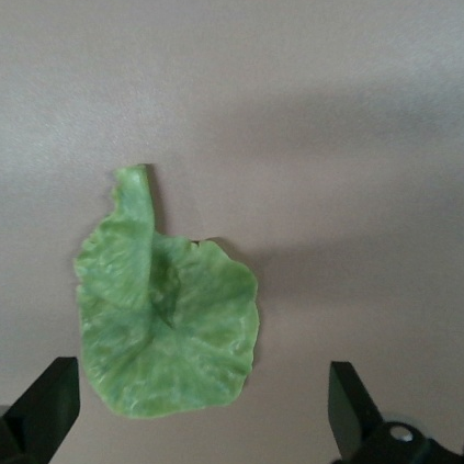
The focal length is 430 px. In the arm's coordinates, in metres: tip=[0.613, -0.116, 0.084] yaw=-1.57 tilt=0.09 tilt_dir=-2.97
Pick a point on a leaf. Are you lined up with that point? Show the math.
Leaf: at (168, 309)
Spot straight below the gripper: (211, 306)
Gap right in the image ≈ -0.024 m
Gap up in the image ≈ -0.002 m
Image right, in the arm's axes = (cos(yaw), sin(yaw)) = (cos(-1.57), sin(-1.57)) = (0.001, -1.000)
Image up, in the arm's axes = (-sin(yaw), cos(yaw)) = (1.000, 0.001)
Move = gap right × image right + gap up × image up = -0.024 × (0.001, -1.000) + (-0.002) × (1.000, 0.001) = (-0.002, 0.024) m
Target = tip + move = (0.613, -0.116) + (-0.002, 0.024) = (0.611, -0.092) m
Length of the move = √((-0.002)² + 0.024²) = 0.024 m
Lined up (within 0.02 m)? 0.024 ≥ 0.02, so no
